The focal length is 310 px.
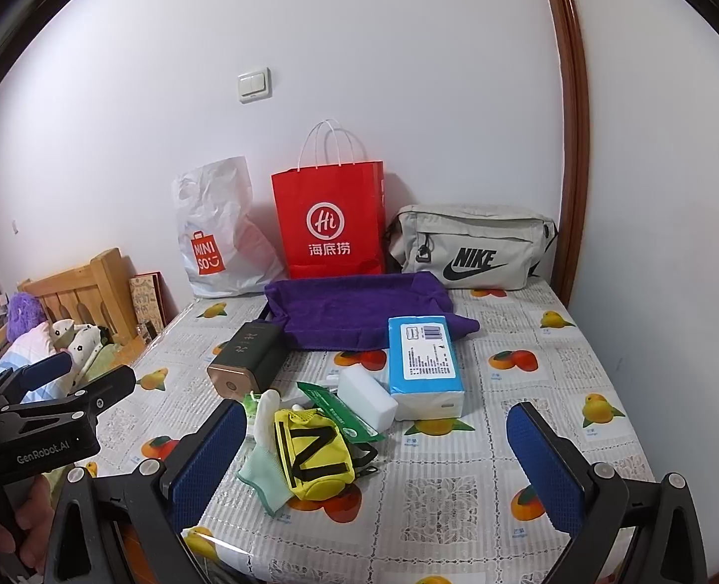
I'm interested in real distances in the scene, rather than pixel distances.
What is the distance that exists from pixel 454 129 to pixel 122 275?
46.08 inches

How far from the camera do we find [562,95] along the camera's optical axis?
53.7cm

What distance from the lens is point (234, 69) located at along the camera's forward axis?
61.0 cm

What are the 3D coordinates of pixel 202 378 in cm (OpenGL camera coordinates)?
(-27.2, -14.2, -46.1)

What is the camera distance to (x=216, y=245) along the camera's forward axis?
24.46 inches

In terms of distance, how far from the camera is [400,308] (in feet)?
1.960

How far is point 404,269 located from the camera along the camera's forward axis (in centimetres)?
69.2

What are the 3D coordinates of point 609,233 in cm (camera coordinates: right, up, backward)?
(56.1, 14.8, -51.6)

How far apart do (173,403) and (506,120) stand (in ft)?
2.999

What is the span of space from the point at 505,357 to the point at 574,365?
12.8cm

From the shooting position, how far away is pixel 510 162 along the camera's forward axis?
25.62 inches

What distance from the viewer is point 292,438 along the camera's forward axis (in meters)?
0.301

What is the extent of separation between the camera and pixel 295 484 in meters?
0.264

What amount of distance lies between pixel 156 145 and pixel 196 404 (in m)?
0.800

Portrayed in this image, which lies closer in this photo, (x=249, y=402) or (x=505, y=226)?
(x=249, y=402)

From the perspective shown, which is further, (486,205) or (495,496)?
(486,205)

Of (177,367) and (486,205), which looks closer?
(177,367)

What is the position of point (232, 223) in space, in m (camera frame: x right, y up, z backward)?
(-0.274, 0.150, -0.609)

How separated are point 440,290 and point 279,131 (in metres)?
0.554

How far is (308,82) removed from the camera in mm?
623

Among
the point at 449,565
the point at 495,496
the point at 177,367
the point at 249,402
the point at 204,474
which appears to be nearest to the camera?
the point at 204,474

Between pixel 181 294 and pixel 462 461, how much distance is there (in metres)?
1.000

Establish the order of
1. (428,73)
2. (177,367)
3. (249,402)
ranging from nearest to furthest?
(249,402), (177,367), (428,73)
